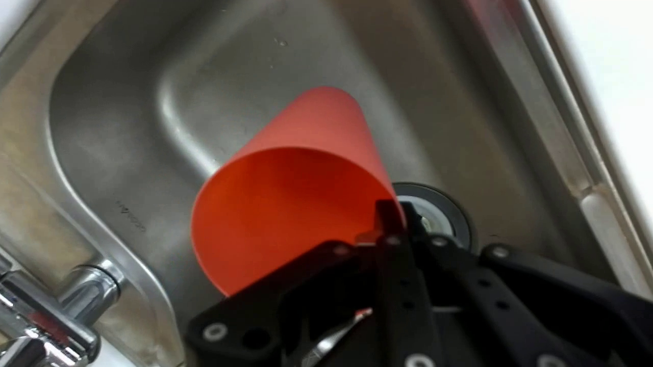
### Check which of pixel <377, 40> and pixel <40, 133> is farther from the camera.
pixel <377, 40>

### Check which of pixel <300, 32> and pixel <3, 313> is farther from the camera.
pixel <300, 32>

### Check which of pixel <50, 206> and pixel <369, 338> is farther from the camera.
pixel <50, 206>

### Pixel <377, 40> is how far from pixel <369, 338>? [m]
0.372

### What is the true 3D distance from pixel <300, 32> to pixel <262, 44>? [m]
0.046

### How far from the camera would you say pixel <262, 44> is? [m]
0.425

